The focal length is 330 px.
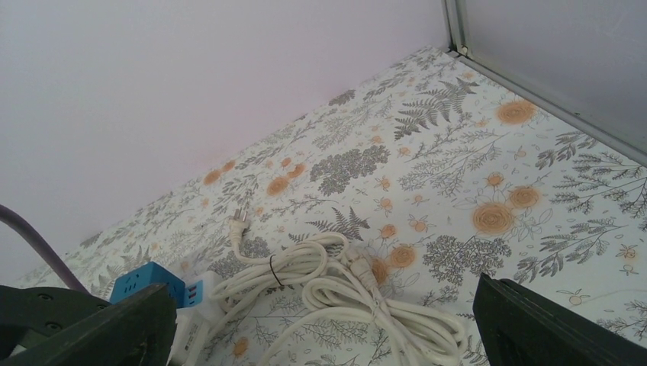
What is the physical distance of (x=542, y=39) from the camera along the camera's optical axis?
44.1 centimetres

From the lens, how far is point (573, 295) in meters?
0.278

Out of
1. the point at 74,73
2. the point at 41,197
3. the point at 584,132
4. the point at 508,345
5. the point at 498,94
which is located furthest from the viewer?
the point at 41,197

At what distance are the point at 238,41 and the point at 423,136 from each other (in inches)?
13.27

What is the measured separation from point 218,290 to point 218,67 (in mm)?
368

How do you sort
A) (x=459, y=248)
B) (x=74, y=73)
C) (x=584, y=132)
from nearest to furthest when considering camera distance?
(x=459, y=248), (x=584, y=132), (x=74, y=73)

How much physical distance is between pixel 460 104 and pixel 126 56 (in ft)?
1.706

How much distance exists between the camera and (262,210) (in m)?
0.519

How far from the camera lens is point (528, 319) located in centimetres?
7.4

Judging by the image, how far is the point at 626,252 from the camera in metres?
0.282

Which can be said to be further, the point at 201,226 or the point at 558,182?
the point at 201,226

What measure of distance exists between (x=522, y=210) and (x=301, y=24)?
17.30 inches

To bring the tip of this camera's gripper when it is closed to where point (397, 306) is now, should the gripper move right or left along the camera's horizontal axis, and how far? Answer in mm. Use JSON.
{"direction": "right", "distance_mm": 66}

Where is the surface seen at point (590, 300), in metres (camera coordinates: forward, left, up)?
(0.271, -0.222, -0.095)

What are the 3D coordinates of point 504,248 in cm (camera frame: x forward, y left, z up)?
(32.7, -18.0, -6.3)

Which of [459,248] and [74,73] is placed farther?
[74,73]

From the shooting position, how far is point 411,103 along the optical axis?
539 millimetres

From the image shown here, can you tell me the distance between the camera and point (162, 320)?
9.2 cm

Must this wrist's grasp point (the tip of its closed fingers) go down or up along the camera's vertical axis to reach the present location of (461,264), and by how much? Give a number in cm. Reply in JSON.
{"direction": "down", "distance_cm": 4.6}

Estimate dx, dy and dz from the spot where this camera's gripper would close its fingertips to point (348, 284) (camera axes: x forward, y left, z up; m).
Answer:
(0.243, -0.022, -0.068)

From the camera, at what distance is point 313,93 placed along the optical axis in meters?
0.635

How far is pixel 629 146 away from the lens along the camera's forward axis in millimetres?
363

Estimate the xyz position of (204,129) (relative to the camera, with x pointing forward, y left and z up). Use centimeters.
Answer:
(62.1, 22.8, 10.8)

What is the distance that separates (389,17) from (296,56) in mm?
181

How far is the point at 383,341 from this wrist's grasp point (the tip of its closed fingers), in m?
0.258

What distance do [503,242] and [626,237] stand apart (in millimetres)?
98

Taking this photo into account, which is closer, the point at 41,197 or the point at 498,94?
the point at 498,94
